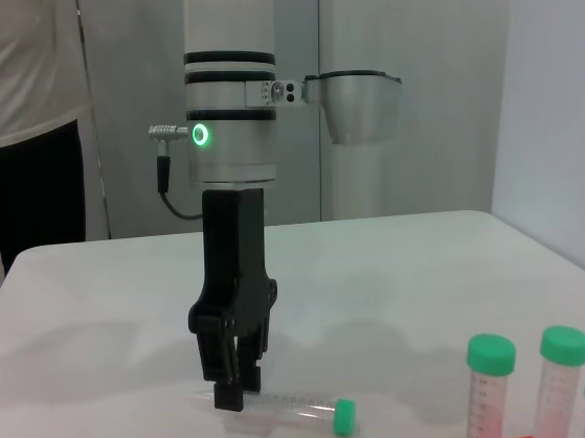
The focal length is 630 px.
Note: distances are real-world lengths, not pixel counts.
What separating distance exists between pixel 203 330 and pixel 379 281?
0.998 feet

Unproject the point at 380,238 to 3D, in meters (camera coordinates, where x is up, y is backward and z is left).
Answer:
(-0.024, -0.756, -0.105)

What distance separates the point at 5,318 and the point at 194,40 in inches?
13.61

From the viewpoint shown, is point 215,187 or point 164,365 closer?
point 215,187

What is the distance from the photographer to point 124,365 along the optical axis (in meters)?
0.49

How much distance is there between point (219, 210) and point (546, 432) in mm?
200

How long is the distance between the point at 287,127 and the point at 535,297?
135.5 centimetres

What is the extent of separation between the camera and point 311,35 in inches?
72.91

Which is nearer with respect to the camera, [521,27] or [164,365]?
[164,365]

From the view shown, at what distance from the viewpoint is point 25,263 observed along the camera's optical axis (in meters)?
0.67

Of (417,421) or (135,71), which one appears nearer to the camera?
(417,421)

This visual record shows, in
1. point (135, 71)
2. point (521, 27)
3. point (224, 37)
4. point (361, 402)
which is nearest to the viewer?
point (224, 37)

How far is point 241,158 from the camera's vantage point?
357 millimetres

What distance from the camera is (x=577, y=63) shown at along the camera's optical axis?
2.223ft

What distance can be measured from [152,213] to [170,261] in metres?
1.41

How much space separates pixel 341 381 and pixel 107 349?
190 mm

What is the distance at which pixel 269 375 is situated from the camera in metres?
0.48

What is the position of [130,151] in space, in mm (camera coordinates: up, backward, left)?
(213, -1990, 507)

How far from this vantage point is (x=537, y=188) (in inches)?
29.93

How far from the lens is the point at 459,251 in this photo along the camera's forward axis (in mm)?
725

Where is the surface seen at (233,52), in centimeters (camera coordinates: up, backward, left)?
(9.0, -34.4, 3.2)

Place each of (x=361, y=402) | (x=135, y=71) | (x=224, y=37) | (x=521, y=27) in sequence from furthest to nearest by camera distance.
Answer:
(x=135, y=71) > (x=521, y=27) > (x=361, y=402) > (x=224, y=37)

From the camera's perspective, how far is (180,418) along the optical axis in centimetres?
43.3
